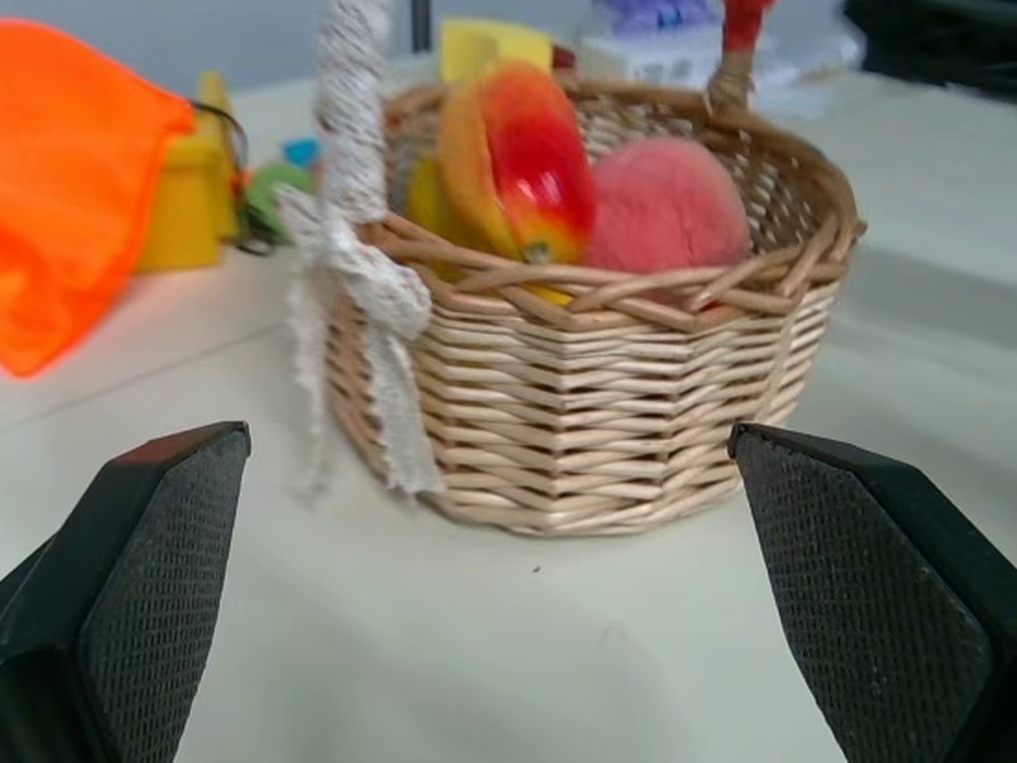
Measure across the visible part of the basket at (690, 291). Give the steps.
True span ≈ 13.0 cm
Opposite edges: (424, 321), (844, 274)
Apparent span = √((844 − 424)² + (321 − 274)²) = 423 px
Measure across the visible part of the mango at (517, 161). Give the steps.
True span ≈ 4.8 cm
Opposite edges: (440, 161), (589, 161)
Apparent span = 589 − 440 = 149 px
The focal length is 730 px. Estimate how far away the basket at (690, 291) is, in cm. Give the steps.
Distance from the camera = focal length × true span ÷ apparent span = 730 × 13.0 ÷ 423 = 22.4 cm
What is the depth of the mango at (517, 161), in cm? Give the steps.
Distance from the camera = focal length × true span ÷ apparent span = 730 × 4.8 ÷ 149 = 23.5 cm
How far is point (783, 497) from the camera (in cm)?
9.0
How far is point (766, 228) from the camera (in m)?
0.29
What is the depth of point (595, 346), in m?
0.20
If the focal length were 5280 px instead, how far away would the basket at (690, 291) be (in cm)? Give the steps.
Distance from the camera = focal length × true span ÷ apparent span = 5280 × 13.0 ÷ 423 = 162.3 cm
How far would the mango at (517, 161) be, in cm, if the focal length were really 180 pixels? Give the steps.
Distance from the camera = focal length × true span ÷ apparent span = 180 × 4.8 ÷ 149 = 5.8 cm
